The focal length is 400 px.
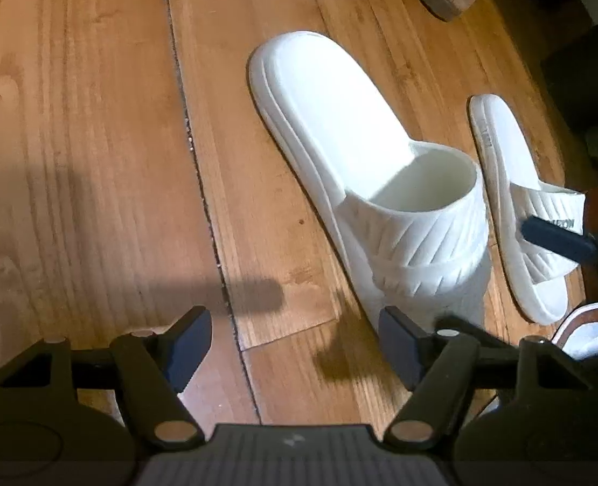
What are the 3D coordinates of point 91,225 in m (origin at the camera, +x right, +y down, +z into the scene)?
(-0.108, -0.008, 0.191)

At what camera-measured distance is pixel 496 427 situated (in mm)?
59

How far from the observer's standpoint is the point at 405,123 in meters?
0.35

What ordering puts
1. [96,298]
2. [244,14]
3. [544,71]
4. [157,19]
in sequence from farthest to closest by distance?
1. [544,71]
2. [244,14]
3. [157,19]
4. [96,298]

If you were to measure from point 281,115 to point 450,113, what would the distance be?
0.764 ft

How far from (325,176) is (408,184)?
59 mm

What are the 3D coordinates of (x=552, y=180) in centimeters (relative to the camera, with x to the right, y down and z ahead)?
(39.7, -9.4, 53.6)

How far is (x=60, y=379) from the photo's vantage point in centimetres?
6.9

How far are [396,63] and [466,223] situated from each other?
0.21 m

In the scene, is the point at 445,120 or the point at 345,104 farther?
the point at 445,120

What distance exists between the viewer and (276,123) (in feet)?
0.84

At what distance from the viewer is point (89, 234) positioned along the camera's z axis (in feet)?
0.62

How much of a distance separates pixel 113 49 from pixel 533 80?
68.5 cm

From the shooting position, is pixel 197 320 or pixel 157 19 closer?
pixel 197 320

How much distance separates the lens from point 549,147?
1.845ft

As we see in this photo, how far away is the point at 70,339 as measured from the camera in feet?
0.57

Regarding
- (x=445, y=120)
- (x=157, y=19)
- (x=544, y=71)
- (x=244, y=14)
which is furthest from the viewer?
(x=544, y=71)

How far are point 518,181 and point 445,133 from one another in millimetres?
97

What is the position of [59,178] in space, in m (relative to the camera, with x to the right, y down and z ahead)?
(-0.126, -0.033, 0.184)

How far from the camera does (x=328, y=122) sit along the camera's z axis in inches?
9.90

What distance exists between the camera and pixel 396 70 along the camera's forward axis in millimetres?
357

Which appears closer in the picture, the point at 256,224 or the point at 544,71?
the point at 256,224

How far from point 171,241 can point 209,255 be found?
24 mm
